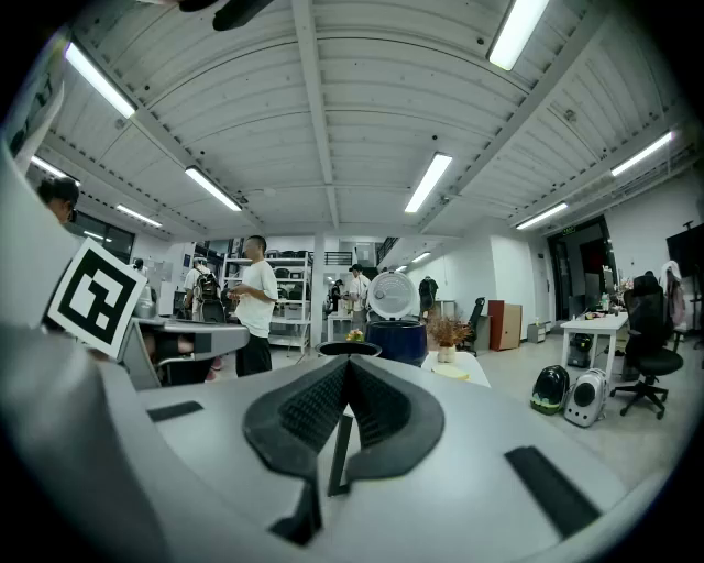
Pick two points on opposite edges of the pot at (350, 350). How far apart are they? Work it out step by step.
True span ≈ 23.1 cm
Edges: (318, 348), (380, 348)
Apparent span = 380 - 318 = 62 px
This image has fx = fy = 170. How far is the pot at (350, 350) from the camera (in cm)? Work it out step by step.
Depth = focal length · true span / apparent span = 170 · 23.1 / 62 = 63.3 cm
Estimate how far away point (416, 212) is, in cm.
328.9
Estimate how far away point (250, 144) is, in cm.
158.3
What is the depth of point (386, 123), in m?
1.412
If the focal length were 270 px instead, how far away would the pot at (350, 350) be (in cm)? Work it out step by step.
Depth = focal length · true span / apparent span = 270 · 23.1 / 62 = 100.6 cm
